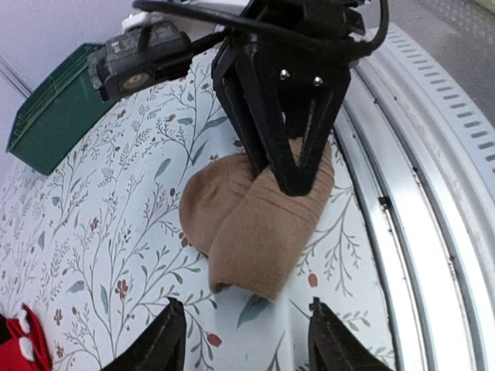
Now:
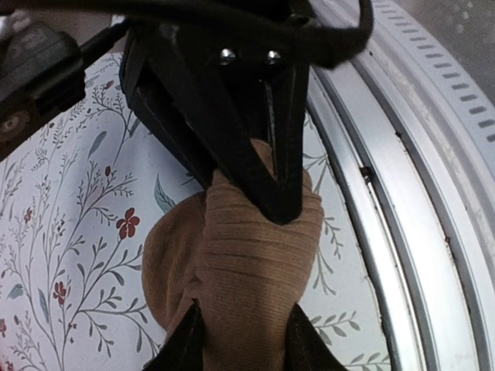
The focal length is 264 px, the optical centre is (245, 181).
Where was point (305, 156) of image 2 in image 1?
[335, 187]
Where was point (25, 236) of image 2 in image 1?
[90, 241]
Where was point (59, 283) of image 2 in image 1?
[122, 281]
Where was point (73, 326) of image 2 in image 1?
[131, 316]
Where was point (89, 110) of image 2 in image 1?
[153, 139]
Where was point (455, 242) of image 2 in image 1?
[457, 261]
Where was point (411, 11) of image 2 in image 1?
[433, 53]
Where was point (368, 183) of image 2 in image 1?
[386, 210]
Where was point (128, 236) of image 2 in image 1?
[189, 245]
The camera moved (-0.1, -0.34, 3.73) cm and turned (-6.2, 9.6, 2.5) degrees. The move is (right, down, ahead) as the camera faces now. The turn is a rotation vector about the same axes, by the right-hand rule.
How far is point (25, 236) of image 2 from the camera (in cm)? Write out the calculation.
Same point in image 1: (90, 241)
Lens distortion: too large to triangulate
Estimated depth ≈ 16.6 cm
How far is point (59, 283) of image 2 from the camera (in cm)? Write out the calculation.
Same point in image 1: (122, 281)
Lens distortion: too large to triangulate
Estimated depth ≈ 13.9 cm
